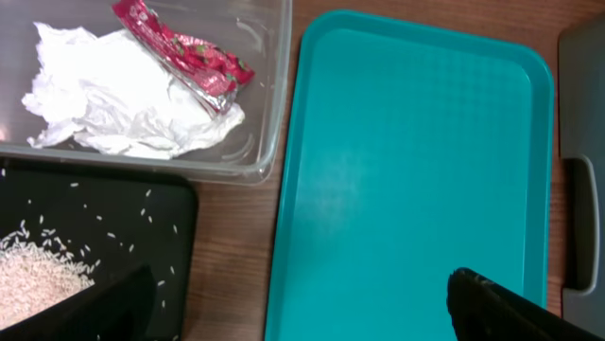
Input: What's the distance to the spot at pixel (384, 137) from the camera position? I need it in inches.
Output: 13.5 inches
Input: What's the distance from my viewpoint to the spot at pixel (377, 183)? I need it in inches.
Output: 13.2 inches
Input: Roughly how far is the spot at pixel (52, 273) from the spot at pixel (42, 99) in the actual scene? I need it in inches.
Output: 6.3 inches
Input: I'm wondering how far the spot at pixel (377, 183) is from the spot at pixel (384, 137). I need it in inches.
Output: 2.0 inches
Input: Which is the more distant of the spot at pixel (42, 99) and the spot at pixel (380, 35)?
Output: the spot at pixel (380, 35)
